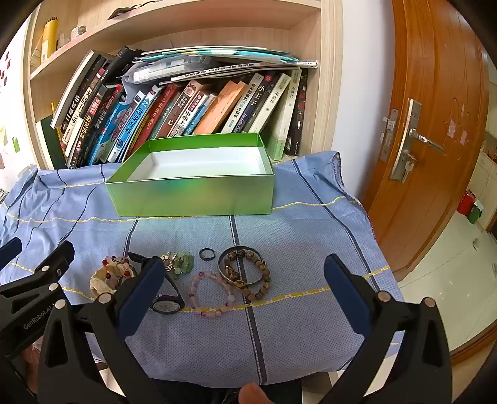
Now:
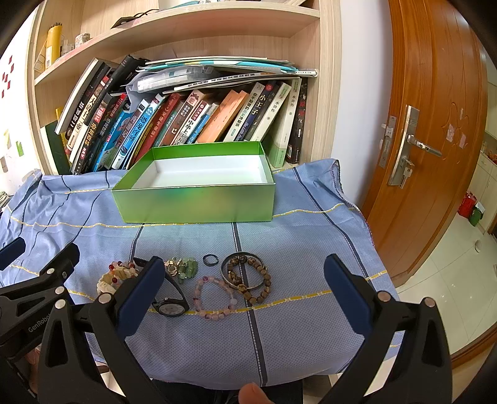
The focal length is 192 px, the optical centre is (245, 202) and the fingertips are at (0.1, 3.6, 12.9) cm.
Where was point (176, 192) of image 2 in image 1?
[172, 184]
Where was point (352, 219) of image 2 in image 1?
[353, 213]
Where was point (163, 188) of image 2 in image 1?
[159, 180]
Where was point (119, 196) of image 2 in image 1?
[113, 189]
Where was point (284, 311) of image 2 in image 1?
[284, 309]
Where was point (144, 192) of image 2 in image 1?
[139, 184]
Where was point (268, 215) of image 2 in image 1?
[267, 207]
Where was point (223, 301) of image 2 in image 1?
[220, 298]
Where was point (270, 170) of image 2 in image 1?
[269, 162]
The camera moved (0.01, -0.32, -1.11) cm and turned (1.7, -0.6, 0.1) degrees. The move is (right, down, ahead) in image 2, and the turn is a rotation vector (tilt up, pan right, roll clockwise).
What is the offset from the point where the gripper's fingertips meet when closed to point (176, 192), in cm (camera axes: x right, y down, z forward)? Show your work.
In image 1: (172, 184)
Lens distortion: small
Corrected for the turn = (172, 184) rotated by (-1.7, 0.6, -0.1) degrees = (174, 190)
Shift in x = 174 - 176 = -2 px, too small to triangulate
Estimated depth ~ 27.2 cm
Right of the camera ~ -10.3 cm
Down from the camera ~ -1.4 cm
From the fingertips = (right, down, depth) - fingertips = (-10.3, -1.4, 27.2) - (0.1, 3.6, 12.9) = (-10.4, -5.0, 14.3) cm
Is that point where the fingertips would close? no
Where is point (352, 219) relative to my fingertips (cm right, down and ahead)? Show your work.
In image 1: (353, 213)
Lens distortion: too large to triangulate
Estimated depth ~ 30.1 cm
Right of the camera ~ 18.8 cm
Down from the camera ~ 3.0 cm
From the fingertips = (right, down, depth) - fingertips = (18.8, 3.0, 30.1) - (0.1, 3.6, 12.9) = (18.7, -0.6, 17.2) cm
Is that point where the fingertips would close? no
